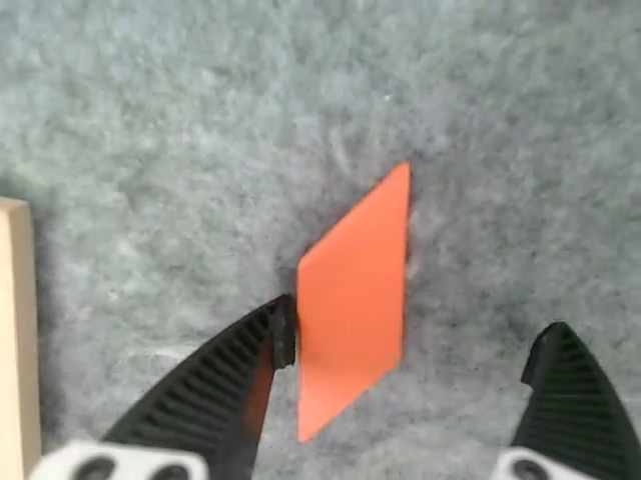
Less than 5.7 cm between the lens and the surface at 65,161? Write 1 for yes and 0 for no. 0
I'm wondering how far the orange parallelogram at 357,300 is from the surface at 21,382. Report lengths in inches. 3.5 in
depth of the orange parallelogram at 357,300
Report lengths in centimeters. 11.1 cm
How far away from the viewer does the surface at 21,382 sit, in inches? 4.5 in
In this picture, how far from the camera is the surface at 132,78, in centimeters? 10.3 cm
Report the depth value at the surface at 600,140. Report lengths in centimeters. 10.9 cm
